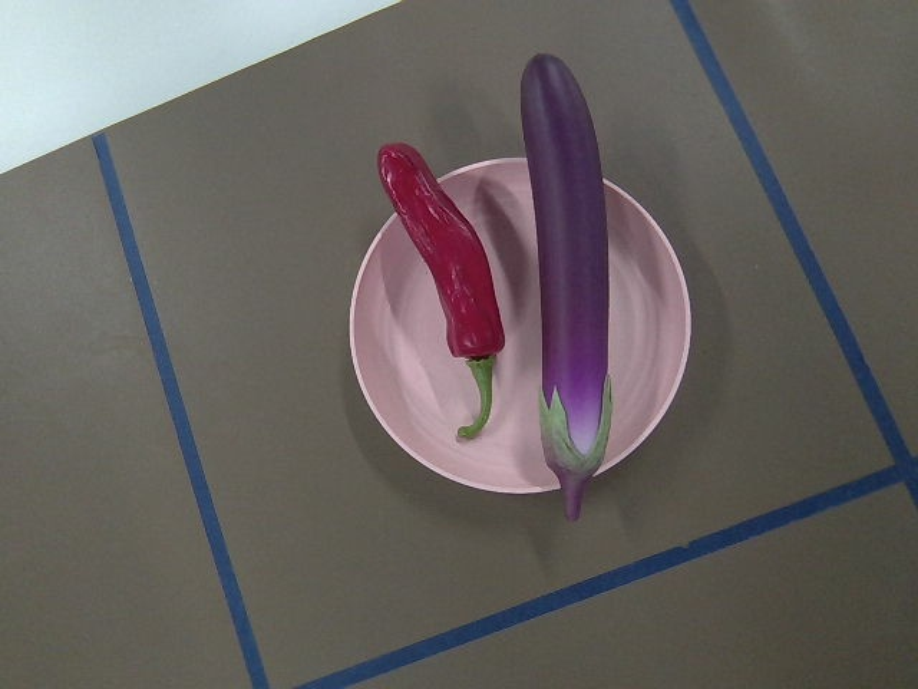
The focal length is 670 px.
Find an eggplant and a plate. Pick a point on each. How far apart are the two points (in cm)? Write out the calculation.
Eggplant: pixel (560, 135), depth ≈ 36.3 cm
Plate: pixel (419, 391), depth ≈ 41.5 cm
Offset in the image plane ≈ 16.3 cm
Depth offset = 41.5 − 36.3 = 5.2 cm
Total distance = √(offset in the image plane² + depth offset²) = √(16.3² + 5.2²) = 17.1 cm
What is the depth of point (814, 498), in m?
0.385
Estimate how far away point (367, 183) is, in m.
0.448
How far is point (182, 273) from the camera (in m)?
0.455
